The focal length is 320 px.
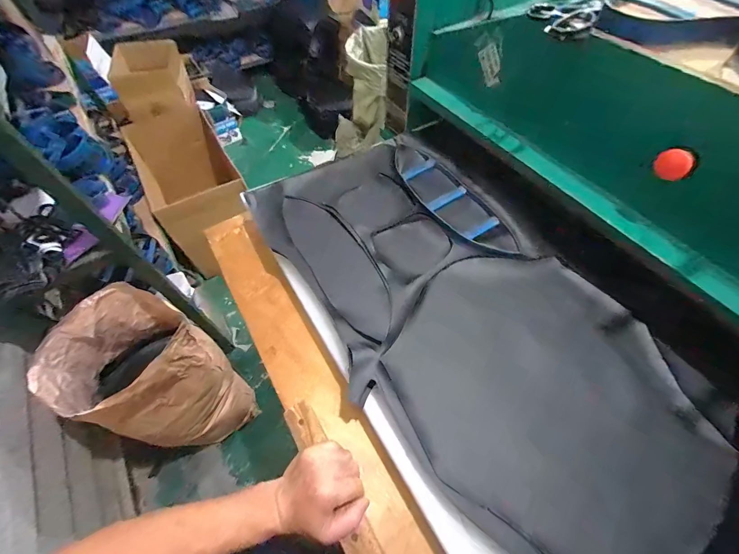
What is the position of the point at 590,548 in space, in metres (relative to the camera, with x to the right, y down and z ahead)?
(0.259, 0.318, 0.378)

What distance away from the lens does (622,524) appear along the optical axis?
1.245 ft

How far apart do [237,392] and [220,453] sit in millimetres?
285

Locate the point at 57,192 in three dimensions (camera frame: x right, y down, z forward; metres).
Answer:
(-0.870, -0.234, 0.902)

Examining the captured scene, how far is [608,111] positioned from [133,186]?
1.74 metres

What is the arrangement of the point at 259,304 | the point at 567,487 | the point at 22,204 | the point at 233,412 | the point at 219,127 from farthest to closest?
the point at 219,127, the point at 233,412, the point at 22,204, the point at 259,304, the point at 567,487

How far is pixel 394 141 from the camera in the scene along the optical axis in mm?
748

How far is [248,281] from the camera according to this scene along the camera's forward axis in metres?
0.64

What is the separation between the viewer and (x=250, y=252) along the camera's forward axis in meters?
0.68

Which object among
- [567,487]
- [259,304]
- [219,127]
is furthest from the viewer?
[219,127]

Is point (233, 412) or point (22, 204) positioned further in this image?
point (233, 412)

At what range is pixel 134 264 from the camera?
3.811ft

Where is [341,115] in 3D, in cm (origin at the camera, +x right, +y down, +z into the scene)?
(-18.7, -108.6, 218.0)

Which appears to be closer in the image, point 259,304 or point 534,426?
point 534,426

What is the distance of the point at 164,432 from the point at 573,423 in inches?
43.94

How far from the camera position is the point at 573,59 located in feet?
1.57

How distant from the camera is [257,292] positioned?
2.044 ft

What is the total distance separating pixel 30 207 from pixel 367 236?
3.151ft

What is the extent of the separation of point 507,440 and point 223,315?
1.50m

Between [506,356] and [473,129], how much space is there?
1.445 ft

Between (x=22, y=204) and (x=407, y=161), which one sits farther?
(x=22, y=204)

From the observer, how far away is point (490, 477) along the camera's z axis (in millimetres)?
487

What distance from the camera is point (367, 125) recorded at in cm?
193.9
